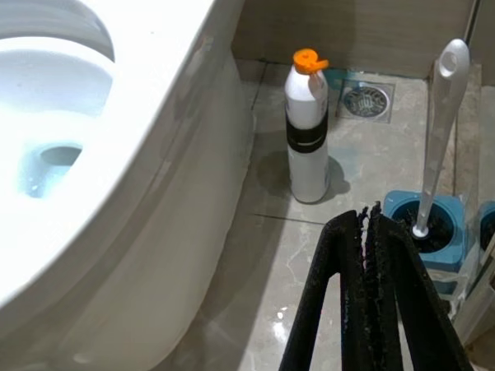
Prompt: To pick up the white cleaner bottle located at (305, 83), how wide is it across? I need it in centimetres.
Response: 5.7 centimetres

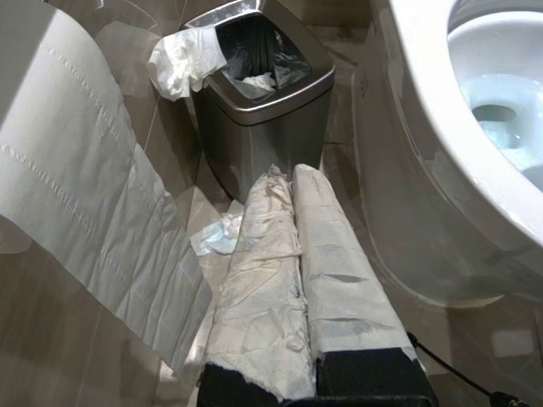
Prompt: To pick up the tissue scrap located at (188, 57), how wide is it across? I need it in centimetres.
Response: 10.7 centimetres

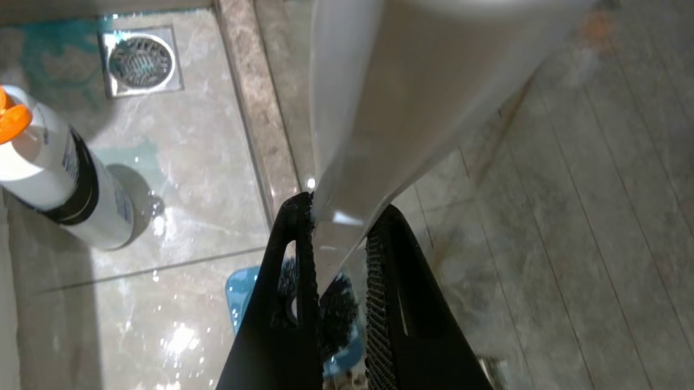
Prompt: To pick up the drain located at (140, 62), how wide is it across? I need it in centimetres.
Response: 8.7 centimetres

